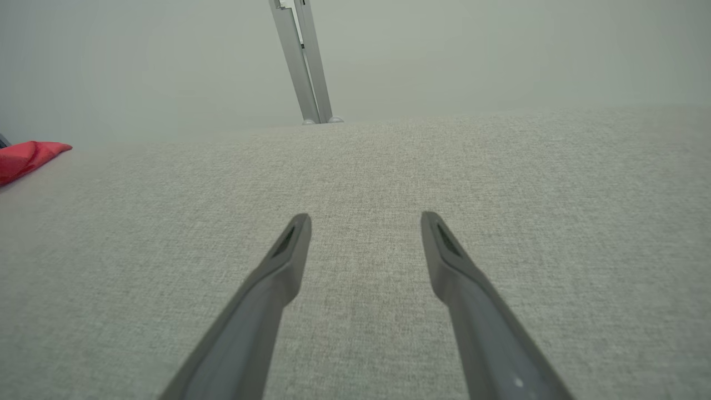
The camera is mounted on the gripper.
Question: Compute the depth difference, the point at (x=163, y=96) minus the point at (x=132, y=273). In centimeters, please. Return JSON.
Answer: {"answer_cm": 48.7}

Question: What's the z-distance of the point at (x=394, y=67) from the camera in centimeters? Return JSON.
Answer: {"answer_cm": 55.6}

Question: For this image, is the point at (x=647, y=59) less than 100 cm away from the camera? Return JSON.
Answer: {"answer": true}

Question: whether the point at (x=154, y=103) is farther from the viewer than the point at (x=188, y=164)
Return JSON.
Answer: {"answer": true}

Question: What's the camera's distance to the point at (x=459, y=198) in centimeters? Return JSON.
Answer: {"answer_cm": 18.2}

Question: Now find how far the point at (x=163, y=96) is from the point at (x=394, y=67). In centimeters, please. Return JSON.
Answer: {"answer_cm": 56.2}

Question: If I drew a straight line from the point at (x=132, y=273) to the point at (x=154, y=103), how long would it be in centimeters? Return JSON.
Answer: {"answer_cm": 68.3}

